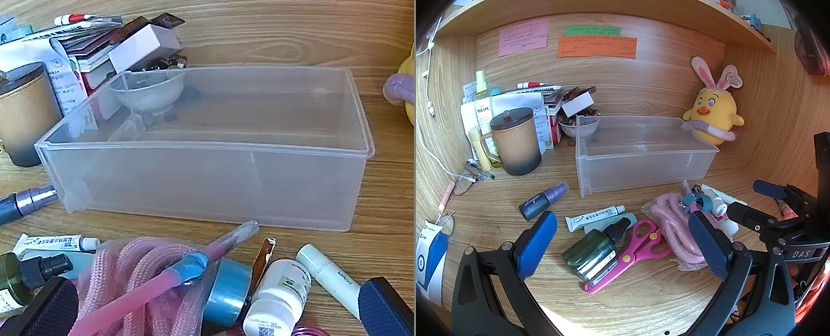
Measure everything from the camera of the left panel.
Operator: Which one is more in the foreground, the white pill bottle at pixel (277,305) or the pale green tube at pixel (331,274)?
Robot: The white pill bottle is nearer.
Operator: Which of the two, the teal tape roll at pixel (228,288) or pixel (81,154), is further from the camera?
Robot: Pixel (81,154) is the farther one.
Operator: How far off is the pink pen at pixel (164,283) from whoever took this picture? No need to be exact.
Robot: It's roughly 17 centimeters from the lens.
Operator: How far does the camera sit from pixel (325,59)? No need to be exact.
Robot: Close to 41 centimeters.
Operator: Tell me how far it is between pixel (409,62) and the white pill bottle at pixel (277,305). No need to be exact.
Robot: Straight line: 29 centimeters.
Operator: Range to pixel (151,294)? No need to be exact.
Robot: It's 16 centimeters away.
